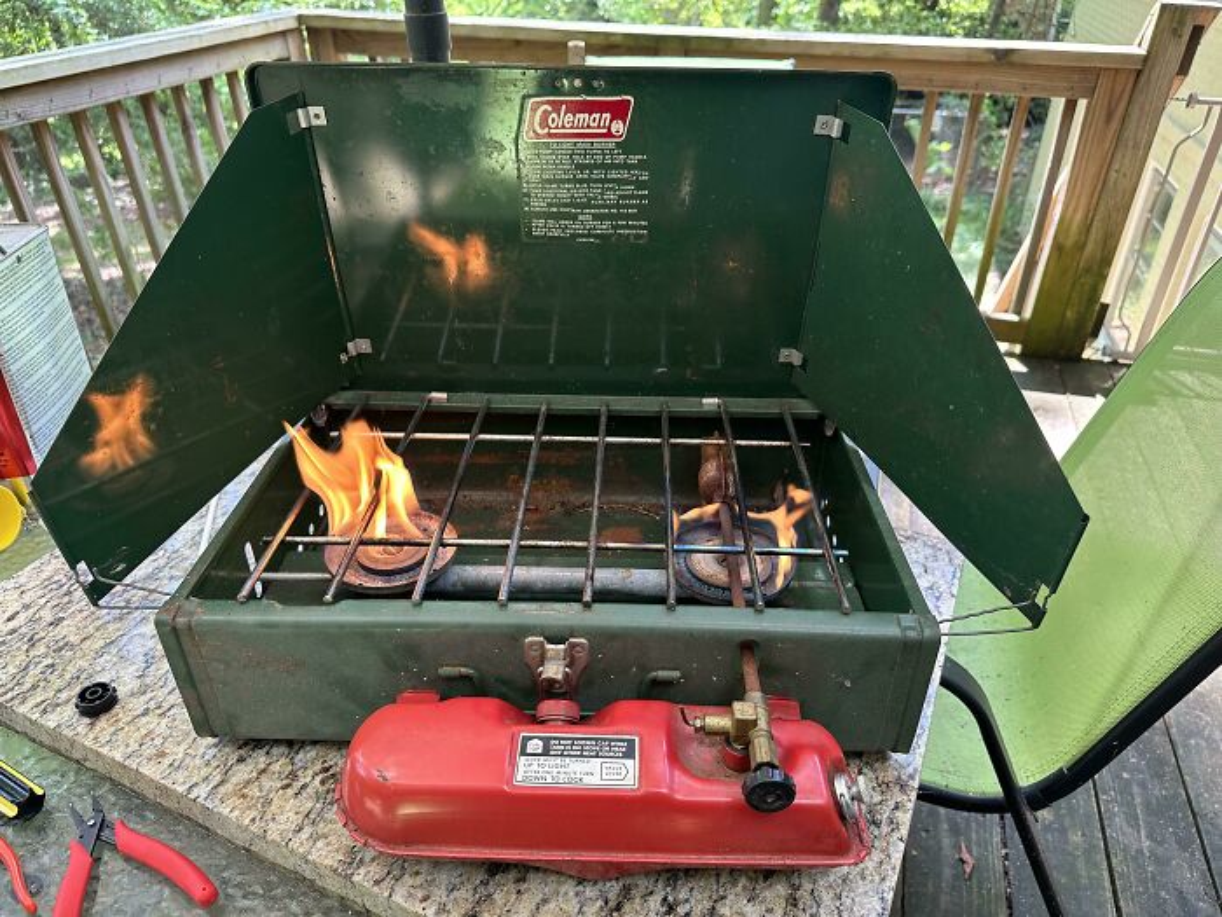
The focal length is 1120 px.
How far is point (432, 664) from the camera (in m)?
0.62
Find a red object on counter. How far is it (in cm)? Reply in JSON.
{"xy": [589, 792], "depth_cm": 56.2}
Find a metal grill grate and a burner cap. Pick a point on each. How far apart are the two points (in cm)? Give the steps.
Metal grill grate: pixel (594, 512), depth ≈ 69.6 cm
Burner cap: pixel (391, 559), depth ≈ 71.4 cm
Gap across the image ≈ 13.2 cm
Depth gap = 71.4 − 69.6 = 1.8 cm
Distance = √(gap across the image² + depth gap²) = √(13.2² + 1.8²) = 13.3 cm
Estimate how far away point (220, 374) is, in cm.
72.4
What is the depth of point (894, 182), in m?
0.68
